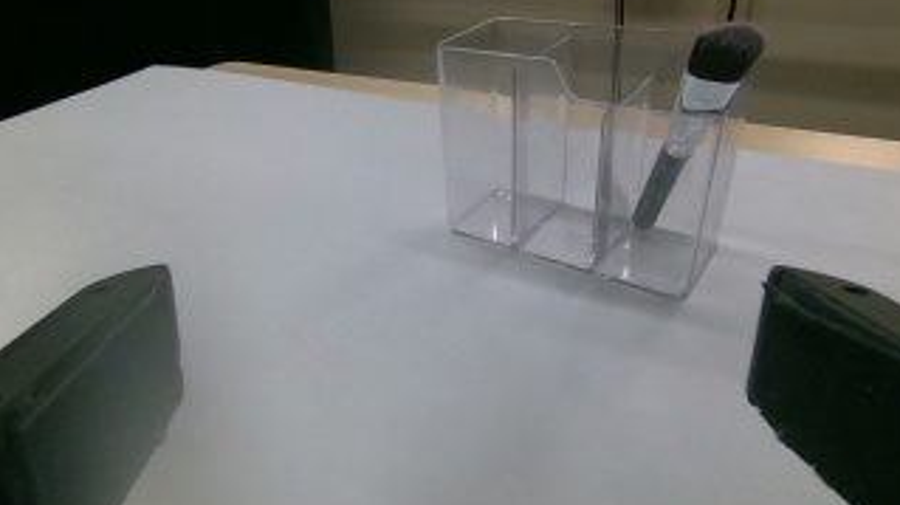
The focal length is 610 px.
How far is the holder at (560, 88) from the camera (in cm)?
26.8
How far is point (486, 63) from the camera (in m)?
0.27
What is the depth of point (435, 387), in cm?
23.9
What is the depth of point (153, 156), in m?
0.47
